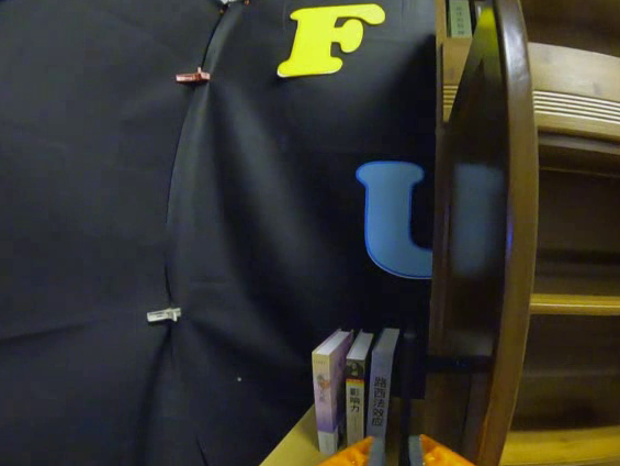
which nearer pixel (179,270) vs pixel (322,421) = pixel (322,421)
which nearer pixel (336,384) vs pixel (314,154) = pixel (336,384)
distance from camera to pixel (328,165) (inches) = 34.2
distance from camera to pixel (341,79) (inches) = 34.1
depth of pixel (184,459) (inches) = 32.7
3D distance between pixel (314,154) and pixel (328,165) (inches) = 2.0
